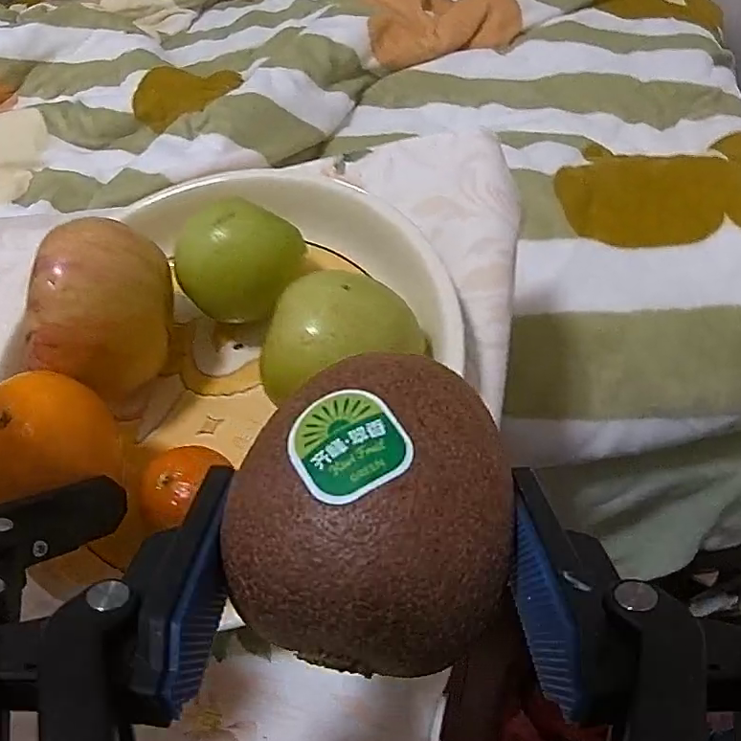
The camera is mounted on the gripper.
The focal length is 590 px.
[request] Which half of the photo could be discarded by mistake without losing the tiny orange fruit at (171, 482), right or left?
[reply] right
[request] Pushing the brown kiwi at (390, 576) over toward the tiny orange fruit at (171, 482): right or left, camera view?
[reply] left
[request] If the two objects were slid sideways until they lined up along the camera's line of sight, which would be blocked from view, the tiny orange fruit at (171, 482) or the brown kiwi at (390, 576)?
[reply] the tiny orange fruit
